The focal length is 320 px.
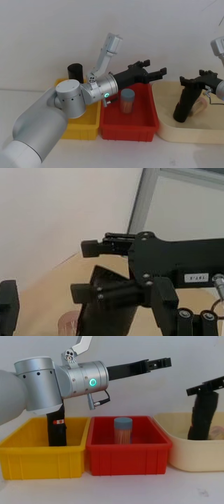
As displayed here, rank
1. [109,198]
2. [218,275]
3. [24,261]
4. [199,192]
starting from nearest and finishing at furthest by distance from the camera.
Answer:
1. [218,275]
2. [24,261]
3. [109,198]
4. [199,192]

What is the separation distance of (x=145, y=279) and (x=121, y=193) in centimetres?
43.6

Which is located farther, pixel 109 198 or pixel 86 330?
pixel 109 198

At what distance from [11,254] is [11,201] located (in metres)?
0.070

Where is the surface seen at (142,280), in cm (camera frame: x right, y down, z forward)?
(2.4, 2.4, 26.5)

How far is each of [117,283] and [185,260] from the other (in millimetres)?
62

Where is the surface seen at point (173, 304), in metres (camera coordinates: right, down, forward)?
(0.030, 0.026, 0.159)

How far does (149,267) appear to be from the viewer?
279mm

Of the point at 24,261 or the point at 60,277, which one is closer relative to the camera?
the point at 24,261

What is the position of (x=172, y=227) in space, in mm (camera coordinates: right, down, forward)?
(149, -60, 810)

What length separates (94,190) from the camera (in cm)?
52.8

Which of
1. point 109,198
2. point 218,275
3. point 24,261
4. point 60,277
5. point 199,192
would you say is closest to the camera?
point 218,275

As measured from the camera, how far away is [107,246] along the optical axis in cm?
32.6

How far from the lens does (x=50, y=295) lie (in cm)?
49.8

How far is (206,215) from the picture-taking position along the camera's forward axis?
2.546 ft

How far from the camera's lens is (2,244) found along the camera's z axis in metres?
0.334

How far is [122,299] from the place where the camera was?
259mm

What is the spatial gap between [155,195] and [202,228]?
140 mm

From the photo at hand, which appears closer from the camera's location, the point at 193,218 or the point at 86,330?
the point at 86,330

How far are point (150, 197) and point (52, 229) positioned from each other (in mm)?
427

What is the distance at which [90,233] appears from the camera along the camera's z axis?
1.922 feet

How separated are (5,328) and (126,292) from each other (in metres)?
0.129

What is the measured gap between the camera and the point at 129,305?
26.3 cm
